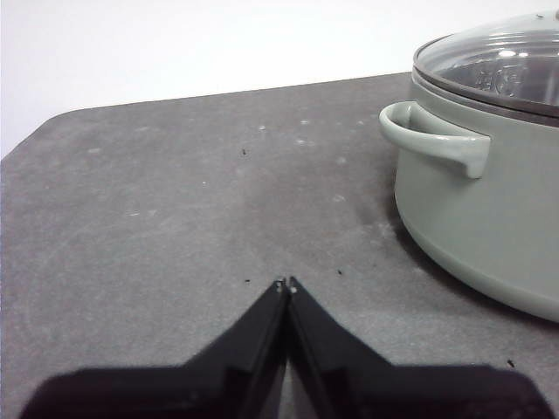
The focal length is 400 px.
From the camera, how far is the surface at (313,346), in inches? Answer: 3.4
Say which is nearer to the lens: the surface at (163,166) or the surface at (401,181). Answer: surface at (401,181)
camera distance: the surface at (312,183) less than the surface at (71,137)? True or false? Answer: true
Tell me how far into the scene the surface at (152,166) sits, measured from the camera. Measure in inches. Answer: 19.8
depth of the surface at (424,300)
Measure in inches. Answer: 11.0
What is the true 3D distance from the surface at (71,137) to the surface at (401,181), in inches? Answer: 21.0
